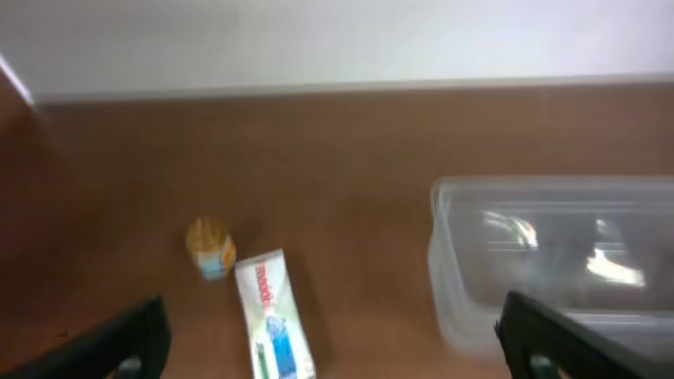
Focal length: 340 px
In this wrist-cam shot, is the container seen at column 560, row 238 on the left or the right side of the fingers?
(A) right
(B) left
A
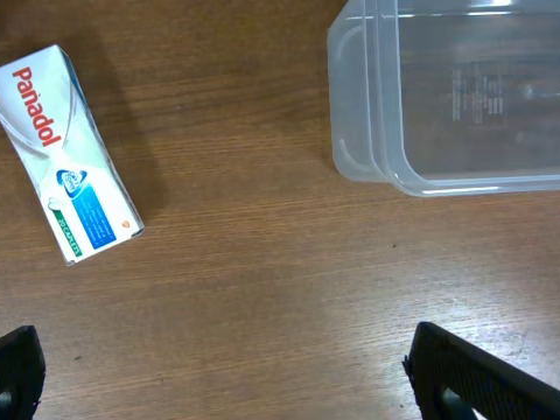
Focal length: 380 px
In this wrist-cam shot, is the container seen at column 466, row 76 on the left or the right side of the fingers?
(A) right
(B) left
A
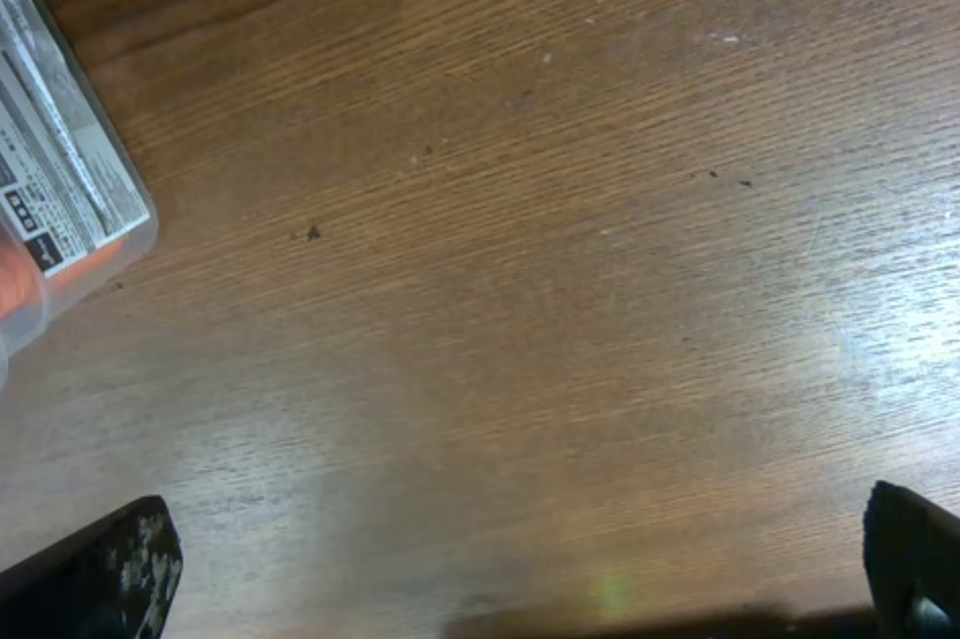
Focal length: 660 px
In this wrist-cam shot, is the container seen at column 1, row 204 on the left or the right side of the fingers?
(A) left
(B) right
A
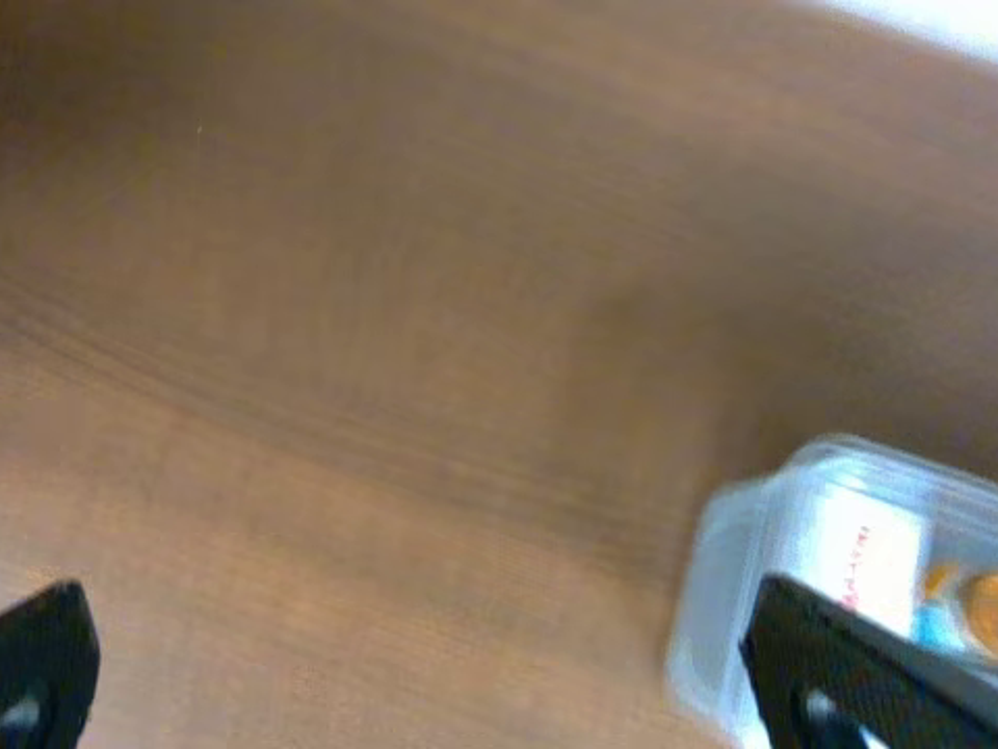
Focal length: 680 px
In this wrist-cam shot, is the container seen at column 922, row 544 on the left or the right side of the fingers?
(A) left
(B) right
B
